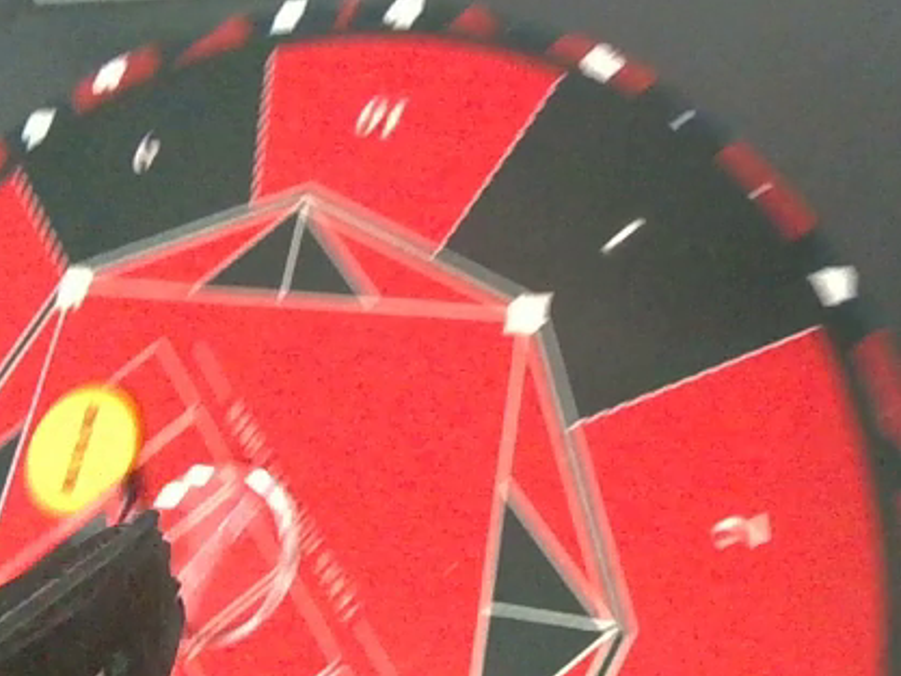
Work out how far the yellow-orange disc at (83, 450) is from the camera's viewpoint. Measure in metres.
0.328 metres
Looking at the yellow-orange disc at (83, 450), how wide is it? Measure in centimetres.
5.2 centimetres
